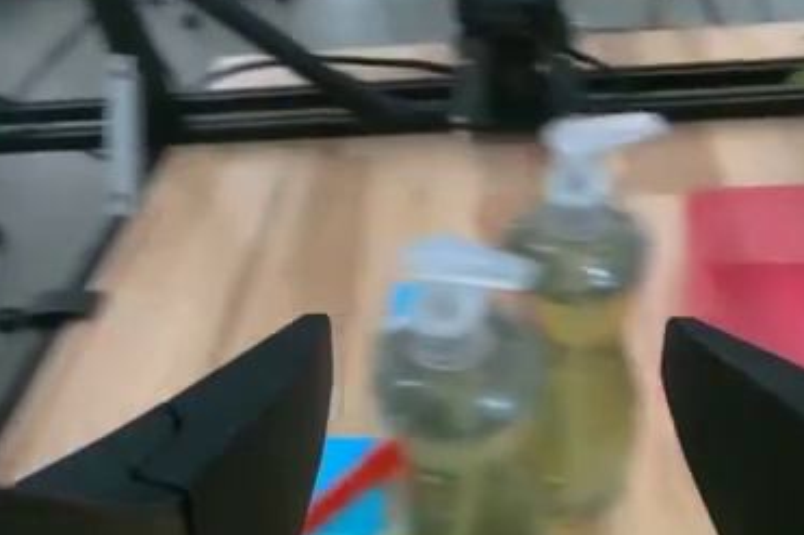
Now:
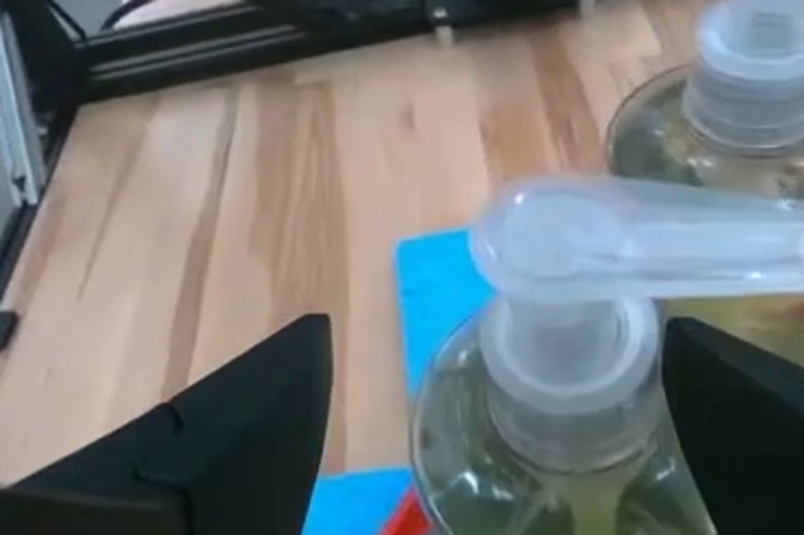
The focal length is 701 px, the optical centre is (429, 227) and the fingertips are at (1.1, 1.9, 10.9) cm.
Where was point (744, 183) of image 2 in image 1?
[568, 257]
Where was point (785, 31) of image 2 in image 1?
[585, 184]
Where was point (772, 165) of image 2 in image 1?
[586, 249]
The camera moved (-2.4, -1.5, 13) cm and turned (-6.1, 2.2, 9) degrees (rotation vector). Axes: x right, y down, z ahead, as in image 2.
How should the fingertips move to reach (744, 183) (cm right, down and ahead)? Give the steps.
Same point in image 1: (568, 257)
Lens distortion: small
With the camera's turn undone = (568, 257) rotated by (6.1, -2.2, -9) degrees = (538, 163)
Parallax in x = 538 - 744 = -206 px
Pixels from centre = 538 - 429 = 109 px
Depth = (focal length × move right - pixels from centre × move ahead) / parallax = (701 × (-2.4) - 109 × 13) / (-206) = (-1682.4 - 1417) / (-206) = -3099.4 / (-206) = 15.0 cm
Right of the camera = (x - centre x) × depth / focal length = (744 - 429) × 15.0 / 701 = 6.7 cm
Down from the camera = (y - centre y) × depth / focal length = (183 - 227) × 15.0 / 701 = -0.9 cm
Offset = (right, down, depth) - fingertips = (6.7, -0.9, 15.0) - (1.1, 1.9, 10.9) = (5.6, -2.8, 4.1) cm
Between the fingers? no
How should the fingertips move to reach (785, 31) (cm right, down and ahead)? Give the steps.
Same point in image 1: (585, 184)
Lens distortion: small
With the camera's turn undone = (585, 184) rotated by (6.1, -2.2, -9) degrees = (544, 87)
Parallax in x = 544 - 785 = -241 px
Pixels from centre = 544 - 429 = 115 px
Depth = (focal length × move right - pixels from centre × move ahead) / parallax = (701 × (-2.4) - 115 × 13) / (-241) = (-1682.4 - 1495) / (-241) = -3177.4 / (-241) = 13.2 cm
Right of the camera = (x - centre x) × depth / focal length = (785 - 429) × 13.2 / 701 = 6.7 cm
Down from the camera = (y - centre y) × depth / focal length = (31 - 227) × 13.2 / 701 = -3.7 cm
Offset = (right, down, depth) - fingertips = (6.7, -3.7, 13.2) - (1.1, 1.9, 10.9) = (5.6, -5.6, 2.3) cm
Between the fingers? no
